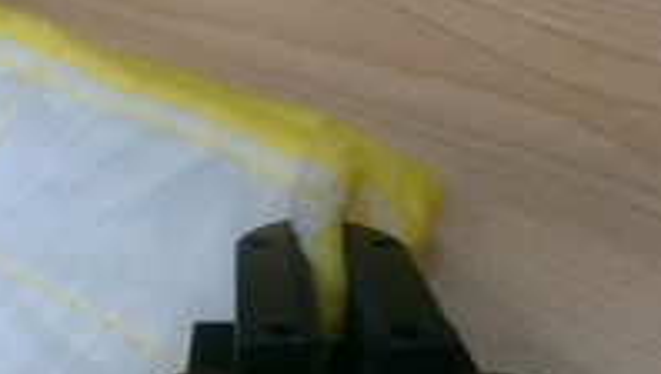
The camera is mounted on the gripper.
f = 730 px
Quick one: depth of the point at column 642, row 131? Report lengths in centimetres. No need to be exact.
About 13 cm.
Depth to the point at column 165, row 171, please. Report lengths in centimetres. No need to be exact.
About 11 cm.
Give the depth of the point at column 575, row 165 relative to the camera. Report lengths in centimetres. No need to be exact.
About 13 cm.
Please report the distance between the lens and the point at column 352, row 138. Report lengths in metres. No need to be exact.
About 0.11 m.
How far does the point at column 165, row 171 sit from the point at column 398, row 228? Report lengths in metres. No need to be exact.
About 0.04 m.
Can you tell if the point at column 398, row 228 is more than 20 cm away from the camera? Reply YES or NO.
NO.
